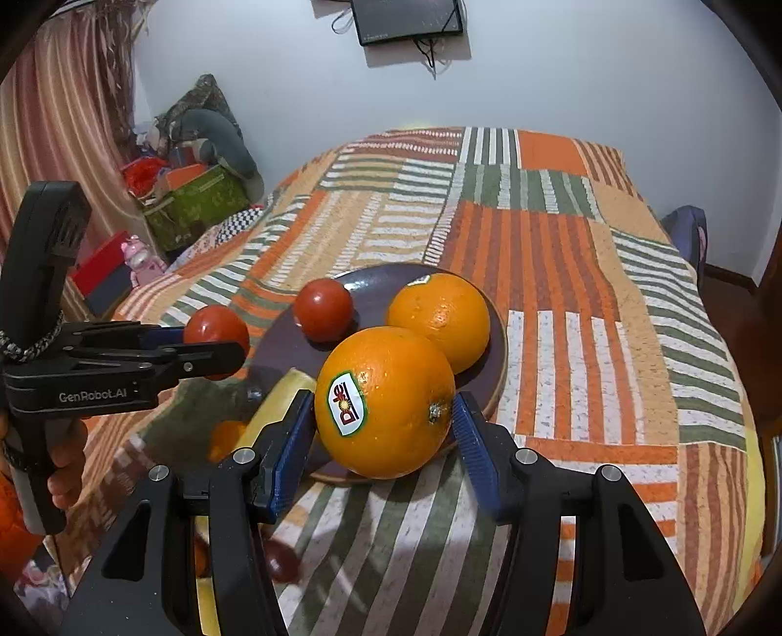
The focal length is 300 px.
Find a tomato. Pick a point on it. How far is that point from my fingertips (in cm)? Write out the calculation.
Where the fingertips would meet: at (385, 407), depth ≈ 12.9 cm
Tomato: at (324, 303), depth ≈ 22.2 cm
Forward = object depth - fingertip depth = 22.2 - 12.9 = 9.3 cm
Right of the fingertips ≈ -4.4 cm
Down from the fingertips ≈ -5.2 cm
Distance = √(forward² + right² + down²) = √(9.3² + (-4.4)² + (-5.2)²) = 11.5 cm
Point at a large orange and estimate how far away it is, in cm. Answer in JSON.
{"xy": [384, 392], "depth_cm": 9.9}
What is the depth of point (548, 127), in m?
0.86
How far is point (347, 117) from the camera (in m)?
1.08
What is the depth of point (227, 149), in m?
1.18
